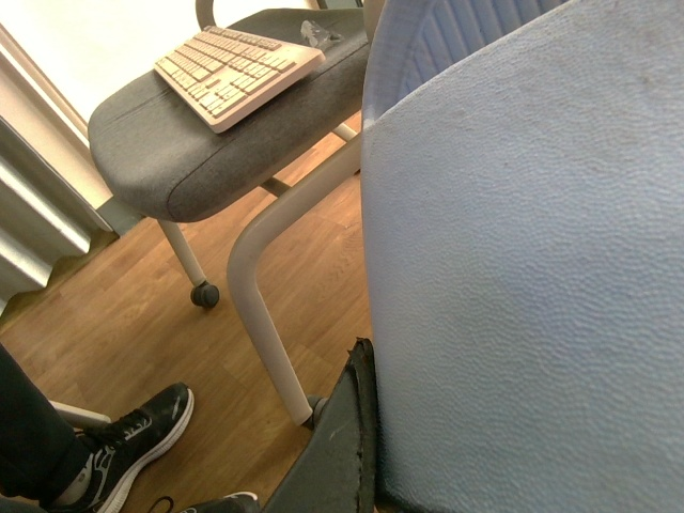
Which is nearer in depth, pixel (262, 151) or pixel (373, 450)?
(A) pixel (262, 151)
(B) pixel (373, 450)
Answer: B
How far off is pixel (525, 299) from whoever took this picture?
(A) 3.3 cm
(B) 6.1 cm
(C) 11.5 cm
Answer: B
depth of pixel (62, 301)
(A) 62.8 cm
(B) 121.0 cm
Answer: B
What distance is pixel (541, 176) from the camera at?
(A) 11.8 cm
(B) 6.0 cm
Answer: B
How long would a straight line from pixel (62, 301) to pixel (373, 450) be?
(A) 221.3 cm
(B) 139.9 cm
Answer: B
Looking at this photo, what's the depth of pixel (196, 496)?
(A) 105.6 cm
(B) 166.4 cm
(C) 42.5 cm
(D) 67.0 cm
Answer: D
